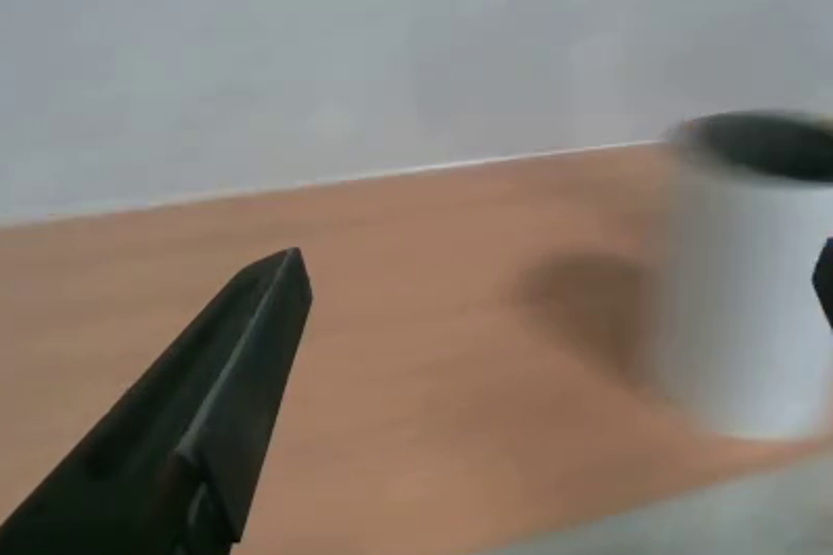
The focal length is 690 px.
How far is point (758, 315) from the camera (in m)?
0.439
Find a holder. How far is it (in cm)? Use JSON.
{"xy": [756, 271], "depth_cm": 42.5}
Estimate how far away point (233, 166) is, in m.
0.839
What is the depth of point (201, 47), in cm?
75.9
